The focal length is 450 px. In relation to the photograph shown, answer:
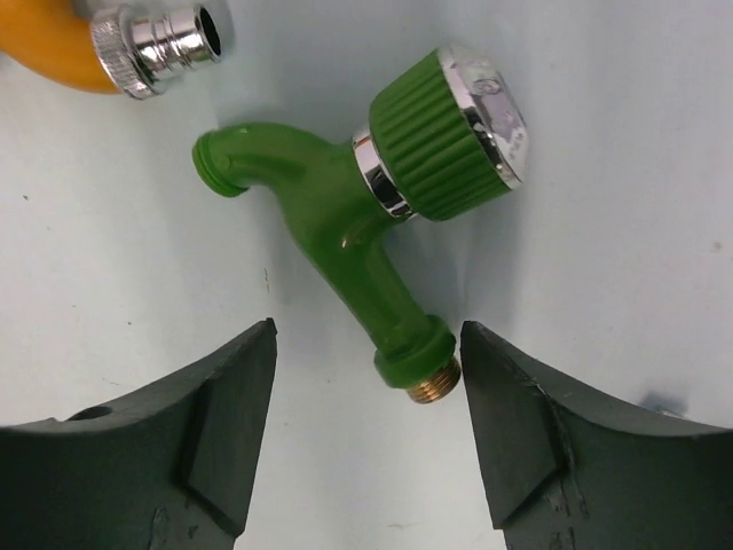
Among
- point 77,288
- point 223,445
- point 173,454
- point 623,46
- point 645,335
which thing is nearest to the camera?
point 173,454

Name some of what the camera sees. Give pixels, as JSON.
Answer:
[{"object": "green water faucet", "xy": [355, 219]}]

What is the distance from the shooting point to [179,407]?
7.8cm

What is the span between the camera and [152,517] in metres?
0.069

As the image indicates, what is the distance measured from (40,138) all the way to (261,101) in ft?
0.273

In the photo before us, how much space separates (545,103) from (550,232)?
0.040 meters

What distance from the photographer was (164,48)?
0.125 m

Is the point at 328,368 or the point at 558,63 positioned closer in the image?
the point at 558,63

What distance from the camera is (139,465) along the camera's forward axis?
0.062 meters

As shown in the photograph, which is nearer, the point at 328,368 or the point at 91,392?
the point at 328,368

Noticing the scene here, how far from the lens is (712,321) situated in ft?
0.501

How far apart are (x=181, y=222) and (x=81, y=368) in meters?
0.090

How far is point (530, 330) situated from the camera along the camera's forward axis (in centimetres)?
16.2

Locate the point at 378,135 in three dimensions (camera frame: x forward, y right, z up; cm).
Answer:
(11.1, 0.2, 3.5)

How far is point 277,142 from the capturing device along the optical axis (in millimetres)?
129

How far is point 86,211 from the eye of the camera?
16.5 centimetres

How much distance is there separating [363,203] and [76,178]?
113 millimetres

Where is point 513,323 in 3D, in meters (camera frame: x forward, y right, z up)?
(0.162, 0.051, -0.016)
